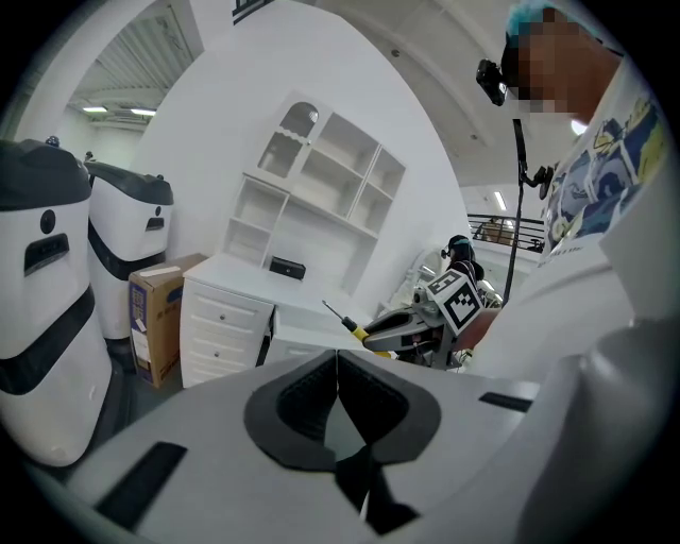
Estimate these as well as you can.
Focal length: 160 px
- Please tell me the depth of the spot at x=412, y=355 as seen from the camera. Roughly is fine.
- 229 millimeters
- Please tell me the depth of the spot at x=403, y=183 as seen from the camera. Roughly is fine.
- 1099 millimeters
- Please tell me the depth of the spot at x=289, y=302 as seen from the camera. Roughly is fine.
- 695 millimeters
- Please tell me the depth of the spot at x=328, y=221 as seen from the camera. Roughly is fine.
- 1194 millimeters
